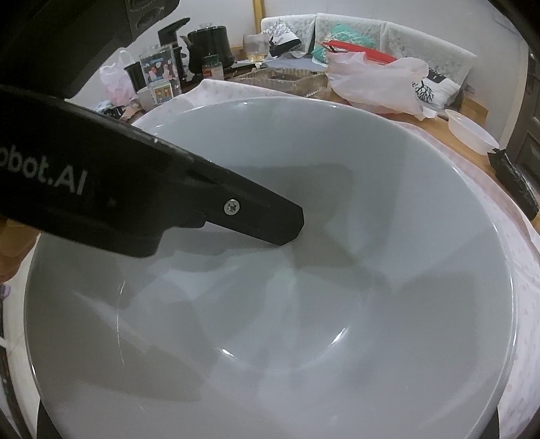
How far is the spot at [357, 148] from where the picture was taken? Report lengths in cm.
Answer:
Roughly 8.3 cm.
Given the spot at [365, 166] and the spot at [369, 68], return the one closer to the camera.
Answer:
The spot at [365, 166], by the look of it.
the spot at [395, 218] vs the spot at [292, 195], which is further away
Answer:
The spot at [292, 195] lies farther out.
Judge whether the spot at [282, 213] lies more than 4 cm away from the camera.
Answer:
Yep.
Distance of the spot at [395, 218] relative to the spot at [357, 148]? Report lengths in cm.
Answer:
~3.4 cm
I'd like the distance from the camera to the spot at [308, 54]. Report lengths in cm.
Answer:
134.2 cm.
